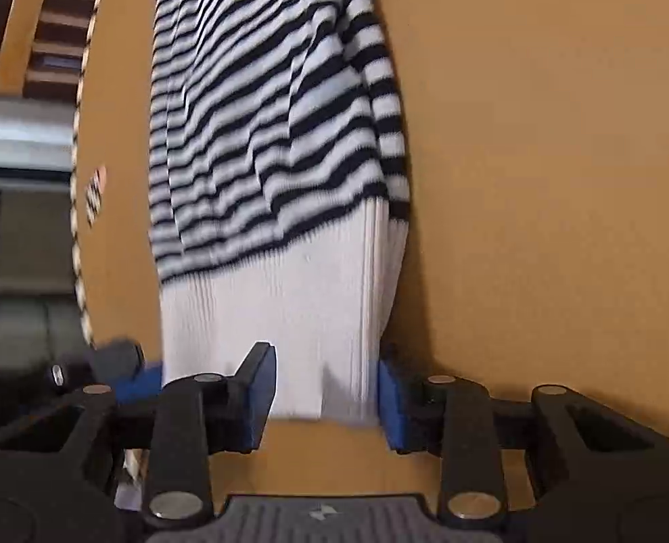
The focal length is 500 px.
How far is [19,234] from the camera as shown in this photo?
278.4cm

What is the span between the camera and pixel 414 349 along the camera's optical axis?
0.18 metres

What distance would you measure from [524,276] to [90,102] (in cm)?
55.4

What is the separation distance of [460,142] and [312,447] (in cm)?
14.8

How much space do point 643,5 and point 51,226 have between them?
10.870 feet

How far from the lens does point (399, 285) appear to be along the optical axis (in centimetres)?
18.5

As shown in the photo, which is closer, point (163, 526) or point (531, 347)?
point (163, 526)

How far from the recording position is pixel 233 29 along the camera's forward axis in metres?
0.23

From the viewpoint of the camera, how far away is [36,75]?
2.449 feet

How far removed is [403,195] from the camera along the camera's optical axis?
0.17 metres

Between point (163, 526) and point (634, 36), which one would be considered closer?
point (163, 526)

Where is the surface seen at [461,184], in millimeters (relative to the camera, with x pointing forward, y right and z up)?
(168, 44, 30)

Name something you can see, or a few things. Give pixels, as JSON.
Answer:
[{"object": "sweater", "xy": [262, 83]}]

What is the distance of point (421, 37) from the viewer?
174 millimetres

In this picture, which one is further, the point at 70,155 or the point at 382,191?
the point at 70,155

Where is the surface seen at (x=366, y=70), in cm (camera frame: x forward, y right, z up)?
(18.0, 1.2, 7.5)

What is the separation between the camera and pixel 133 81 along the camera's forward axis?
1.322 ft

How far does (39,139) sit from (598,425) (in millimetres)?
2426
